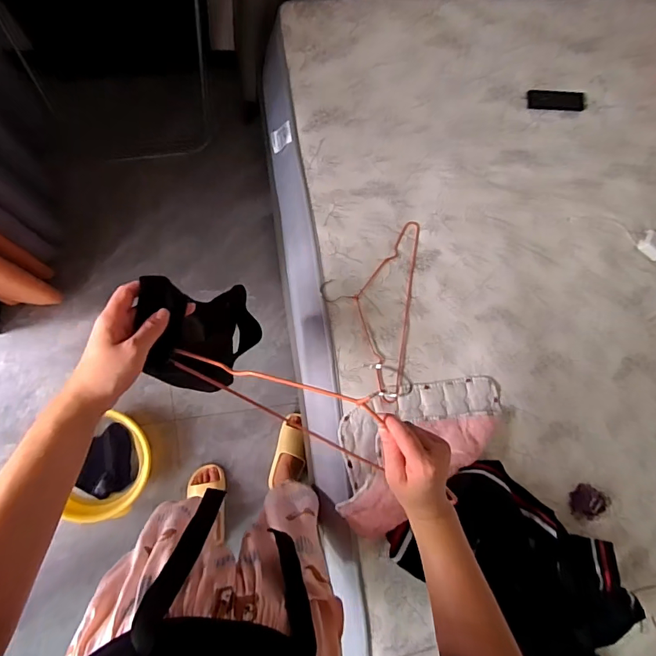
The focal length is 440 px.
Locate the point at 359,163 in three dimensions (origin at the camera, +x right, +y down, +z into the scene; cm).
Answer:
(6.4, -34.7, 94.7)

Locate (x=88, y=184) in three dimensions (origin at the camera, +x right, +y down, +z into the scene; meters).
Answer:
(-0.640, -0.379, 1.163)

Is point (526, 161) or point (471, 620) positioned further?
point (526, 161)

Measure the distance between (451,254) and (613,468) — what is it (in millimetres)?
576

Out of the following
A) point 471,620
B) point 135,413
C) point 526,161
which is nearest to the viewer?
point 471,620

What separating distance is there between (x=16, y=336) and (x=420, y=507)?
119.5cm

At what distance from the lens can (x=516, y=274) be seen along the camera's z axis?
1.00 meters

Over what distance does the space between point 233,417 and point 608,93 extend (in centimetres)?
122.8

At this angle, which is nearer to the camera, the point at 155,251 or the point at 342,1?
the point at 342,1

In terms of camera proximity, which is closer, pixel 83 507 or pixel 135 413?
pixel 83 507

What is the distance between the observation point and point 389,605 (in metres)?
0.83

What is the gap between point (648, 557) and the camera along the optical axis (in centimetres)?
93.7

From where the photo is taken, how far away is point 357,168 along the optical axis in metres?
0.94

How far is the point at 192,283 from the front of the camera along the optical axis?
1.33 meters

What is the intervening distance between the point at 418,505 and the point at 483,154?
0.83 metres

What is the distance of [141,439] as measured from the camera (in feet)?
3.77

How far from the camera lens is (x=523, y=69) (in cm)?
101.5

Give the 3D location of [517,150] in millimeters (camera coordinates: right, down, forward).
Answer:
(419, -392, 1007)

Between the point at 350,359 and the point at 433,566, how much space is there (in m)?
0.48

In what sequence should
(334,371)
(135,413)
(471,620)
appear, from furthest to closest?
(135,413), (334,371), (471,620)

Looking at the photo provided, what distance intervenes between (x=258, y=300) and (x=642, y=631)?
1.20 m

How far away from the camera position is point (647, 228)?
105.2 centimetres

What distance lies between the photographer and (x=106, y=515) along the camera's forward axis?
108.4 centimetres
